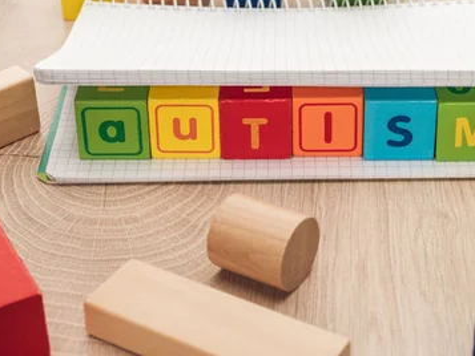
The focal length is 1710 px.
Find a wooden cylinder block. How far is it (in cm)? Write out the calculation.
Position in the image: (262, 242)
Edges: (210, 223), (314, 259)
Apparent size = sqrt((314 - 210)^2 + (259 - 223)^2) = 110 px
True size ≈ 3.8 cm
Depth = focal length * true size / apparent size = 1710 * 3.8 / 110 = 59.1 cm
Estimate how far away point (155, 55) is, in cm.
67.6
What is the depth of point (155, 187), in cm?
65.9
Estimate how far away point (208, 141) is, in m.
0.67
